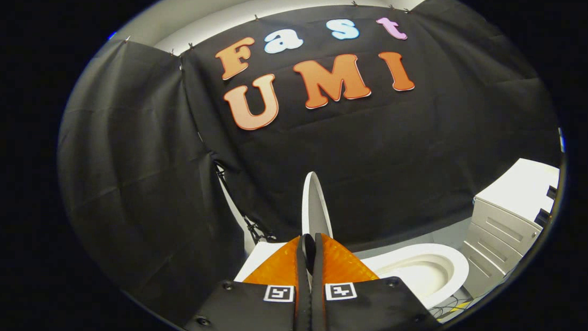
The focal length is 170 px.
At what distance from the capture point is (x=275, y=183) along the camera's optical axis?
3.840 feet

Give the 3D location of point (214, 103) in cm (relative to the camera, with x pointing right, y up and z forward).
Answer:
(-55.5, 48.0, 104.3)

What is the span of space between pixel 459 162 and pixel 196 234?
6.000 feet

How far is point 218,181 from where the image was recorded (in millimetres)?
1086

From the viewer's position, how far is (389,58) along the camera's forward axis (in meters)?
0.828

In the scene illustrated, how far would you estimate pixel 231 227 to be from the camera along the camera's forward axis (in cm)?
107.5

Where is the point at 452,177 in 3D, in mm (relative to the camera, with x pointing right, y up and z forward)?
(1173, -100, 904)

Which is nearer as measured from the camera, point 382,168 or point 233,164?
point 382,168

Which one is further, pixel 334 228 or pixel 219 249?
pixel 334 228

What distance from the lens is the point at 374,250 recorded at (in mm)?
1190

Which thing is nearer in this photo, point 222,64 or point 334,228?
point 222,64

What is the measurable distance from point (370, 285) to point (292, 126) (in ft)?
3.326

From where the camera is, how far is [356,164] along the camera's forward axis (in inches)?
40.31

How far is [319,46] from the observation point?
87.5cm

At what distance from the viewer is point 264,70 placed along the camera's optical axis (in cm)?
94.2

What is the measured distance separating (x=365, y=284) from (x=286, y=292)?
40 mm

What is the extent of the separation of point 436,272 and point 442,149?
3.094 feet

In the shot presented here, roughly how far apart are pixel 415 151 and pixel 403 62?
0.724 meters

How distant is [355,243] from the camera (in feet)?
4.054

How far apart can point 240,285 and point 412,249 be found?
0.716 m

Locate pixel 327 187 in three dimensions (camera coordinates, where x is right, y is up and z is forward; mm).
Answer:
(217, -164, 1101)
